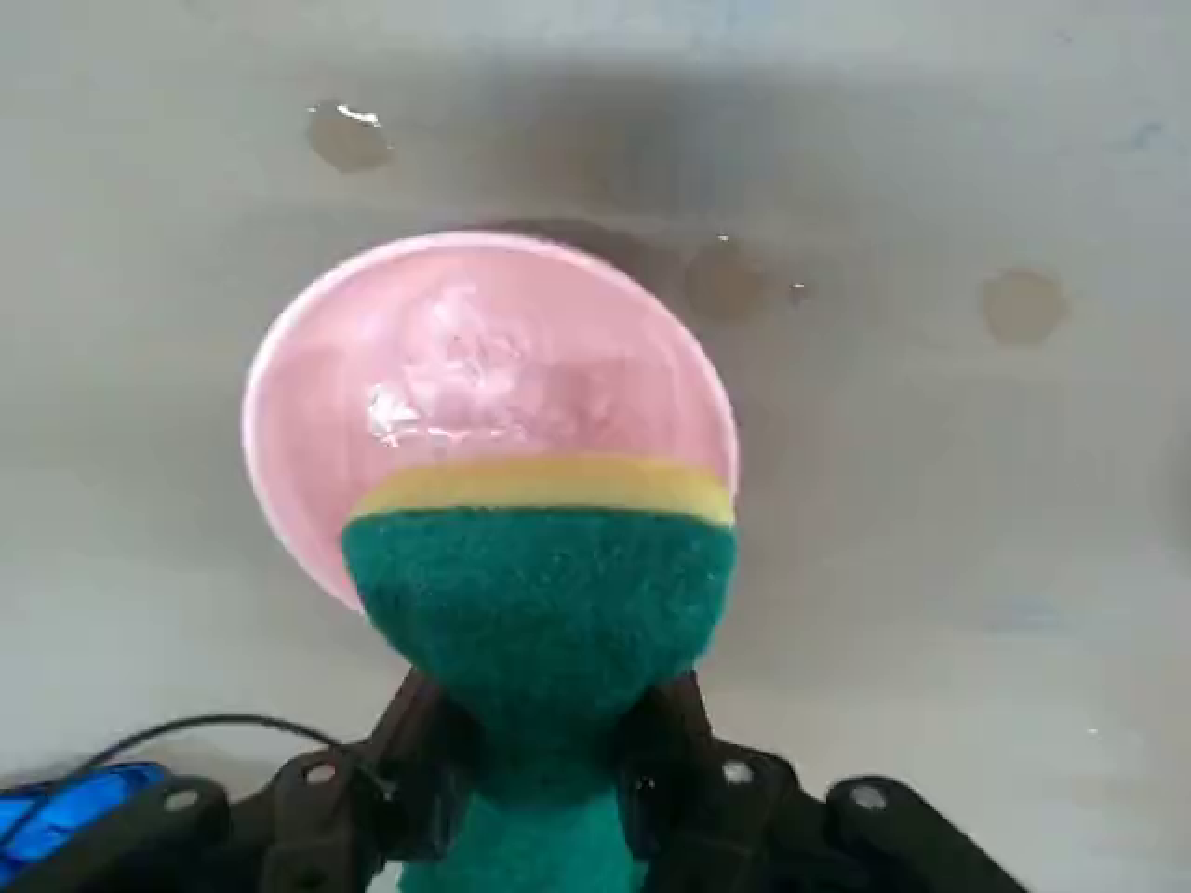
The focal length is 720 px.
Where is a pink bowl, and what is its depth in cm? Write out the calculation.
Location: (449, 345)
Edges: (248, 465), (685, 329)
Size in pixels = √((685 - 248)² + (465 - 329)²) = 458 px
Real size ≈ 12.4 cm
Distance = focal length · real size / size in pixels = 720 · 12.4 / 458 = 19.5 cm
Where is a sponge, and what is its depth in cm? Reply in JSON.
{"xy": [551, 585], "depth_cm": 11.8}
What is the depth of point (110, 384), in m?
0.251
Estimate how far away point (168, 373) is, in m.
0.248
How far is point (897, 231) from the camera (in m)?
0.215
